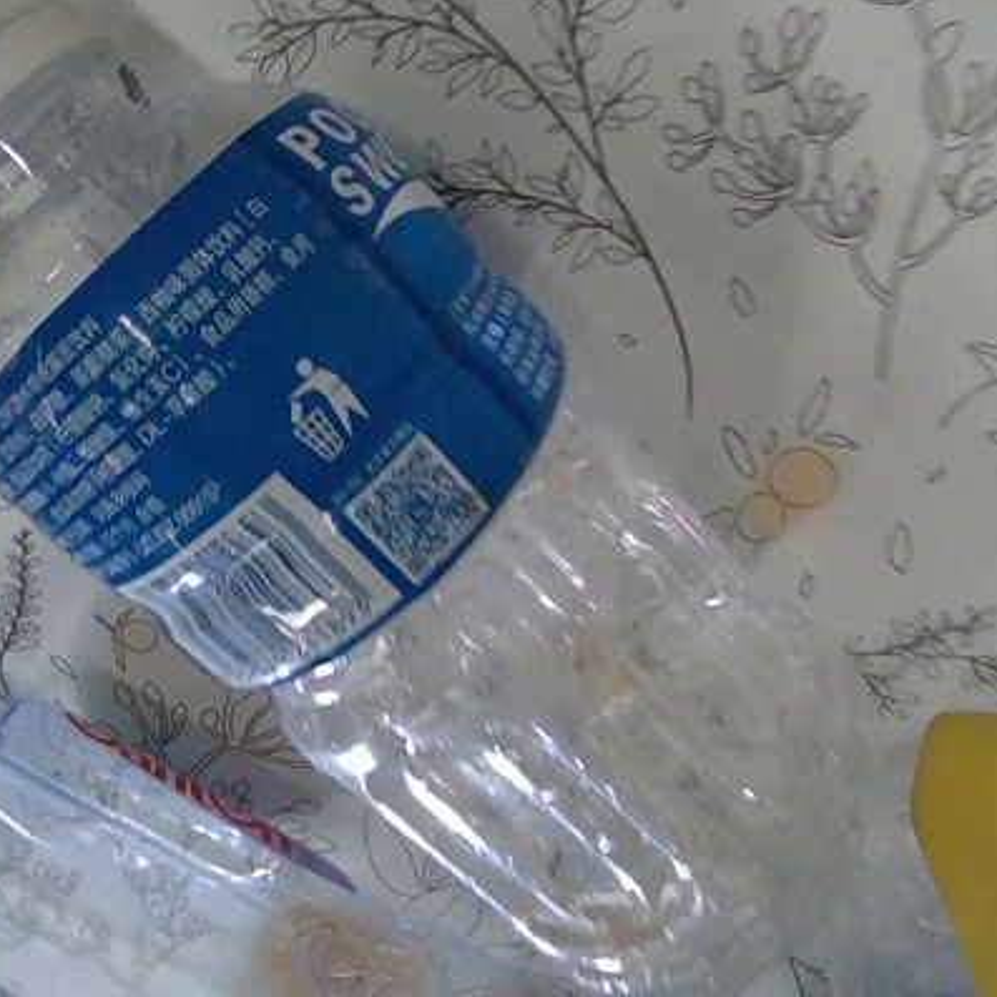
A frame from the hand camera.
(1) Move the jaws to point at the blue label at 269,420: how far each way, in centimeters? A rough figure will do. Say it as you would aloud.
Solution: two centimetres to the left, then three centimetres up
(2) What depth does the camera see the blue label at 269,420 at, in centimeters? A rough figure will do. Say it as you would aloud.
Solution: ten centimetres
